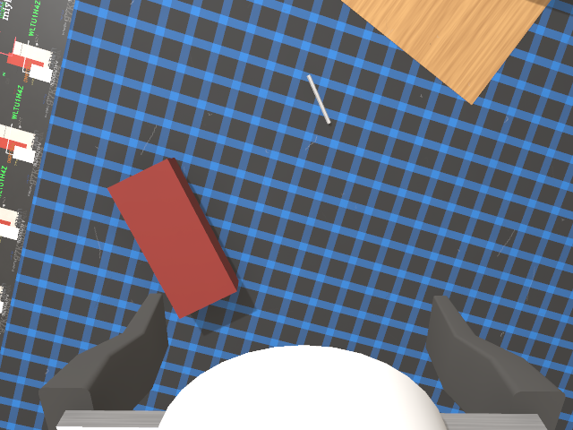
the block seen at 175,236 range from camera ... 37cm
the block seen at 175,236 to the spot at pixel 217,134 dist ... 10cm
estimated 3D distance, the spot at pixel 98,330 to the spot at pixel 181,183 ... 16cm
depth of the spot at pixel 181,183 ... 37cm
